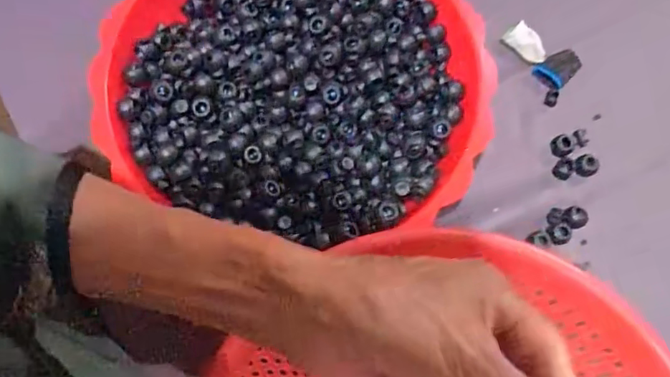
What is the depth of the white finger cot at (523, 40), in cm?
42.2
